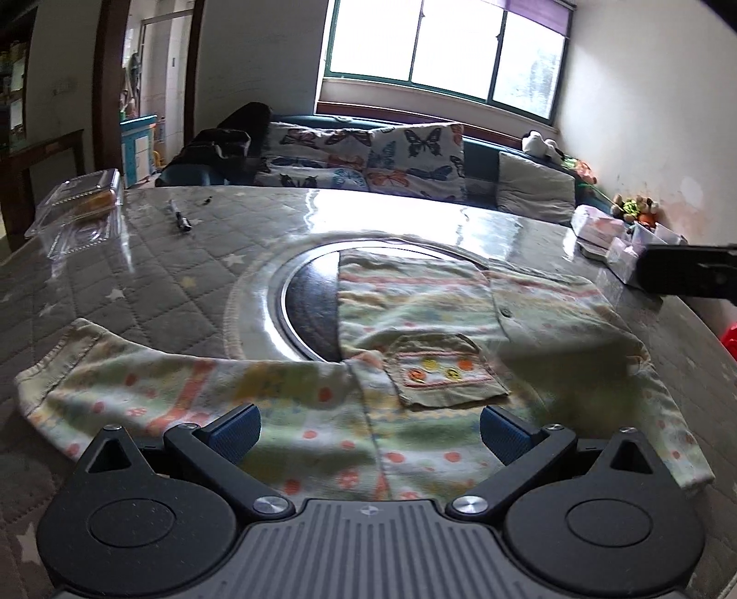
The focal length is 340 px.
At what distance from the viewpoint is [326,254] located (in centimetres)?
37.7

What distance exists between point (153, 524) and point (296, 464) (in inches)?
5.12

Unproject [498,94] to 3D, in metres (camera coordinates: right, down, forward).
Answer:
(1.115, -2.003, 2.351)

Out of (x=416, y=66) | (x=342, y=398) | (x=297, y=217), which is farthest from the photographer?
(x=416, y=66)

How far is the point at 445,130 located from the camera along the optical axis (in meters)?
1.73

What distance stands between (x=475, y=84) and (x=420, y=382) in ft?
10.05

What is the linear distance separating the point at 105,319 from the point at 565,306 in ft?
1.55

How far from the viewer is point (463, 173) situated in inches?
72.38

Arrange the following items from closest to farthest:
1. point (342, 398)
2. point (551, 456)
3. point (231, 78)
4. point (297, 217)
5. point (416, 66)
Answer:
point (551, 456) → point (342, 398) → point (297, 217) → point (231, 78) → point (416, 66)

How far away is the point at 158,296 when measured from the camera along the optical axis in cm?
27.3

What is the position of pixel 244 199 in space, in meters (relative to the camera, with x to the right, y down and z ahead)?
(-0.203, -0.199, 0.499)

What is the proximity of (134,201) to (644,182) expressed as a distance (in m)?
2.58

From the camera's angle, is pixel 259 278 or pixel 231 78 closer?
pixel 259 278

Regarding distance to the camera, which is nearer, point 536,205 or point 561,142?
point 536,205

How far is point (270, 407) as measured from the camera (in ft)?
0.65

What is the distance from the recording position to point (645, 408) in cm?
22.2

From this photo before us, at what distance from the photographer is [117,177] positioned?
1.225 ft

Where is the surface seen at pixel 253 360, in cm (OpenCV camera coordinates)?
(-8.4, 2.7, 23.4)

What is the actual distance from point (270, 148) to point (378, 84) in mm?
1192

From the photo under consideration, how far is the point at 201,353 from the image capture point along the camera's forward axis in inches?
9.00

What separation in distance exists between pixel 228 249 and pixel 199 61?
207.9 cm

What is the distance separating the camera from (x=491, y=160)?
190.2cm

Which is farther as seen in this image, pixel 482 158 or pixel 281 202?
pixel 482 158
